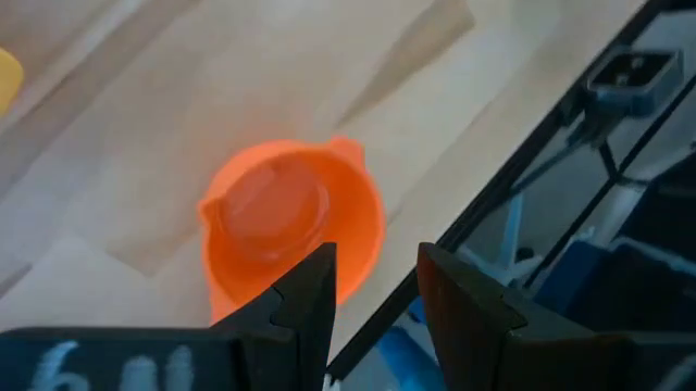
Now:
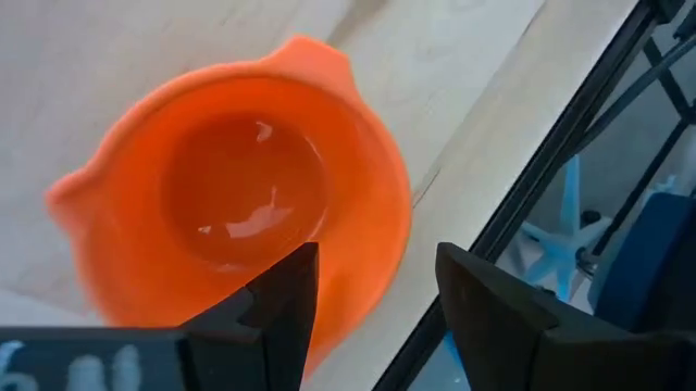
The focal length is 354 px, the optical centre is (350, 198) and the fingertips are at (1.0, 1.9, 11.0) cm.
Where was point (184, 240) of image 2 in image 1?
[234, 237]
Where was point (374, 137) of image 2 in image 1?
[367, 188]
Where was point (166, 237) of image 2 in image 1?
[227, 230]
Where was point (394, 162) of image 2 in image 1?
[377, 202]
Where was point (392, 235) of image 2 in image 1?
[370, 244]
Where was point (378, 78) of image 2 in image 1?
[372, 143]
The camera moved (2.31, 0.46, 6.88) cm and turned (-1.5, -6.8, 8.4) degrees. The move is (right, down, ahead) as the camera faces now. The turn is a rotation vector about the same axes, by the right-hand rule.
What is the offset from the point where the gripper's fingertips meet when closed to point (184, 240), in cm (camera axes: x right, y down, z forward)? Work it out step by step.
Match in image 1: (234, 237)
Lens distortion: small
With the camera's turn undone = (234, 237) rotated by (1.5, 6.8, -8.4) degrees = (285, 240)
Disparity in x = 285 - 184 = 101 px
Pixels from centre = 285 - 350 = -65 px
Depth = (focal length * move right - pixels from centre * move ahead) / disparity = (354 * 2.31 - (-65) * 6.88) / 101 = (817.74 - (-447.2)) / 101 = 1264.94 / 101 = 12.5 cm
Right of the camera = (x - centre x) * depth / focal length = (184 - 350) * 12.5 / 354 = -5.9 cm
Down from the camera = (y - centre y) * depth / focal length = (240 - 198) * 12.5 / 354 = 1.5 cm
Offset = (right, down, depth) - fingertips = (-5.9, 1.5, 12.5) - (1.0, 1.9, 11.0) = (-6.9, -0.4, 1.5) cm
Is that point where the fingertips would close? no
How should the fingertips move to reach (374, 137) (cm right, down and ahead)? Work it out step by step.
Match in image 1: (367, 188)
Lens distortion: small
With the camera's turn undone = (367, 188) rotated by (1.5, 6.8, -8.4) degrees = (407, 173)
Disparity in y = 173 - 137 = 36 px
Pixels from centre = 173 - 198 = -25 px
Depth = (focal length * move down - pixels from centre * move ahead) / disparity = (354 * 0.46 - (-25) * 6.88) / 36 = (162.84 - (-172)) / 36 = 334.84 / 36 = 9.3 cm
Right of the camera = (x - centre x) * depth / focal length = (374 - 350) * 9.3 / 354 = 0.6 cm
Down from the camera = (y - centre y) * depth / focal length = (137 - 198) * 9.3 / 354 = -1.6 cm
Offset = (right, down, depth) - fingertips = (0.6, -1.6, 9.3) - (1.0, 1.9, 11.0) = (-0.4, -3.5, -1.7) cm
Is that point where the fingertips would close? no
